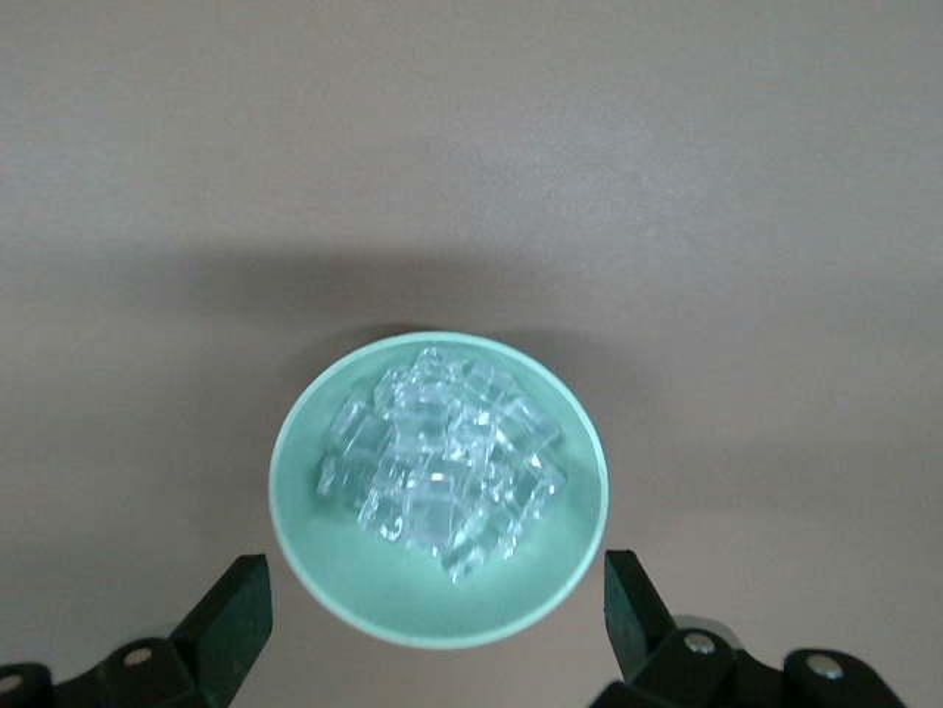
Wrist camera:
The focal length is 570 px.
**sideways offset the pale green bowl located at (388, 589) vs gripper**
Left by 0.027 m.

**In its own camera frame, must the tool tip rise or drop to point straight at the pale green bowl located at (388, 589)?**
Down.

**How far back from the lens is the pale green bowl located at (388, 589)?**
0.255 m.

